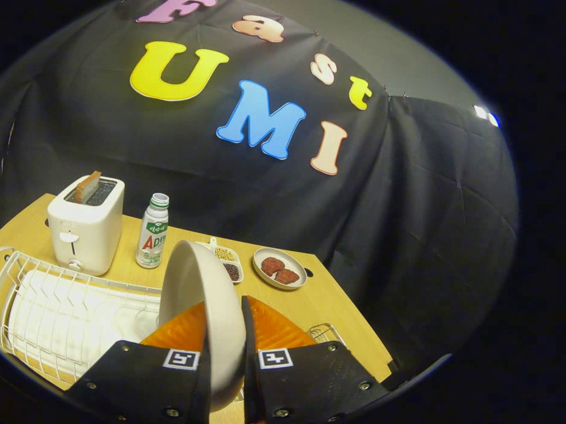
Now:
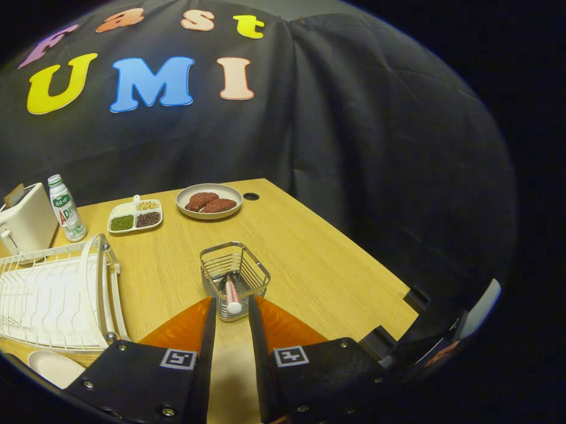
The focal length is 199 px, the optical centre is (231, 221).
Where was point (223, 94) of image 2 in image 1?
[313, 161]
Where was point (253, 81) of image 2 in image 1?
[342, 157]
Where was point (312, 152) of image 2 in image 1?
[357, 239]
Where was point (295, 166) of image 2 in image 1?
[337, 248]
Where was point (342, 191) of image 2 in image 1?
[366, 279]
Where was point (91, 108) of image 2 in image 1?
[198, 118]
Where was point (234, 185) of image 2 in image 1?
[295, 257]
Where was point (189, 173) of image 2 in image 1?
[252, 226]
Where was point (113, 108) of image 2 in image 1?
[219, 132]
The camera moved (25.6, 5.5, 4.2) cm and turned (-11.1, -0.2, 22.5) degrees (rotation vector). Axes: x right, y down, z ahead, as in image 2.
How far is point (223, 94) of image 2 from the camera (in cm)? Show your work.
Match in image 1: (313, 161)
Lens distortion: too large to triangulate
Estimated depth ≈ 72.6 cm
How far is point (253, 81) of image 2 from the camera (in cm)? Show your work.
Match in image 1: (342, 157)
Lens distortion: too large to triangulate
Estimated depth ≈ 73.1 cm
